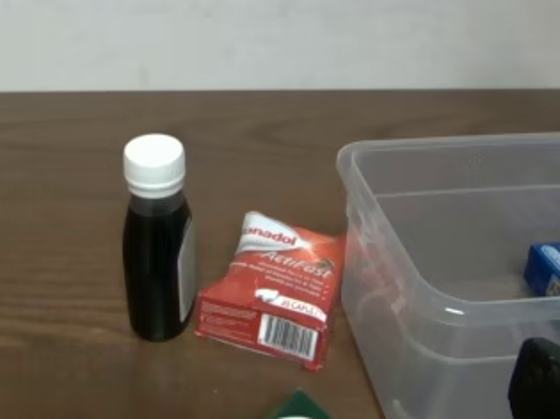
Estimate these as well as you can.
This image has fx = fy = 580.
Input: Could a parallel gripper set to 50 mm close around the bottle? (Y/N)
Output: Y
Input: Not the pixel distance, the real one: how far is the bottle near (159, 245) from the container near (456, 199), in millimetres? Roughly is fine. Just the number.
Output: 161
